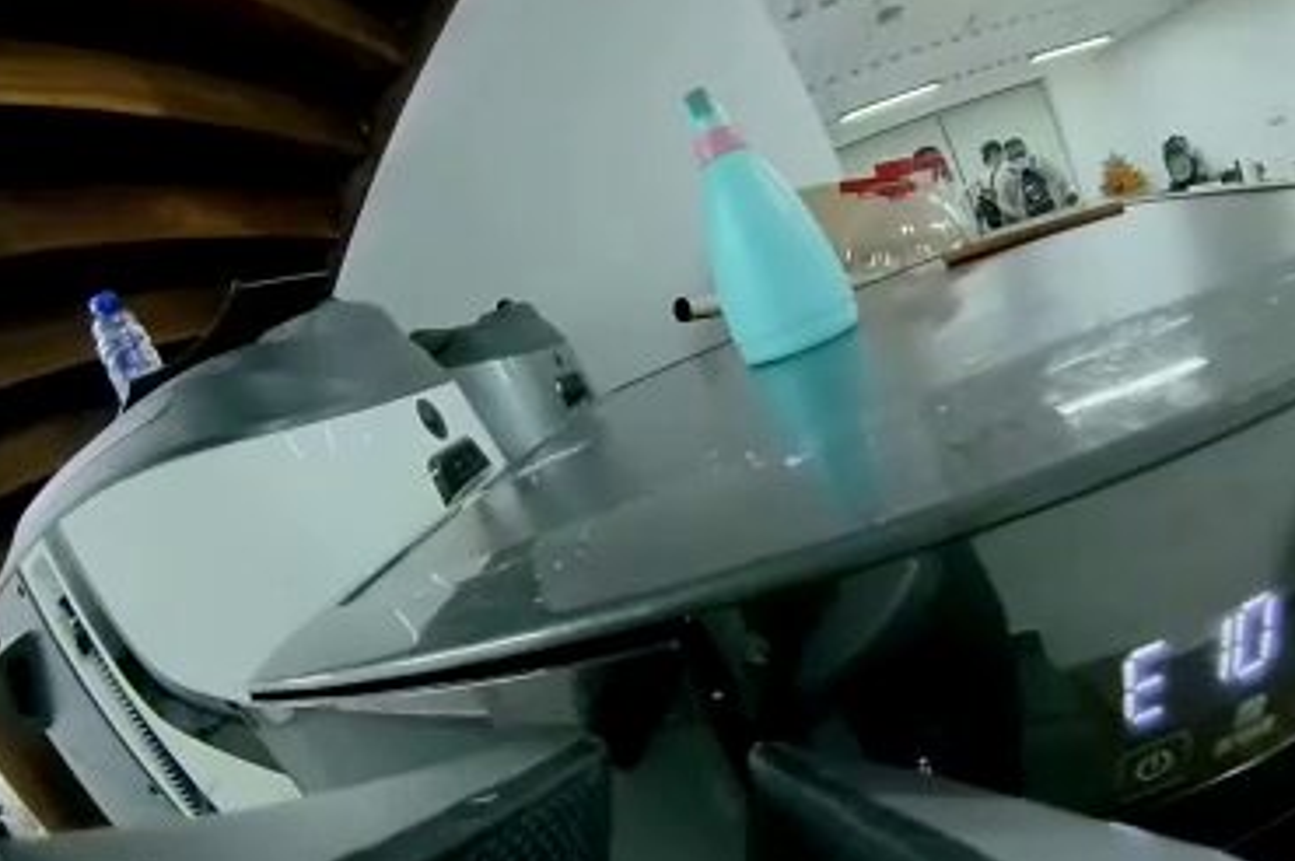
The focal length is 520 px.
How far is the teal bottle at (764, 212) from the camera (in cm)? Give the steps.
Real span ≈ 6.4 cm
Endpoints: (707, 242), (798, 196)
Span in pixels = √((798 - 707)² + (242 - 196)²) = 102 px
Distance from the camera = focal length × real span / span in pixels = 520 × 6.4 / 102 = 32.6 cm
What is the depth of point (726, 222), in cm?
30.9
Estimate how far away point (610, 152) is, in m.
1.384
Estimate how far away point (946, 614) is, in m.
0.094
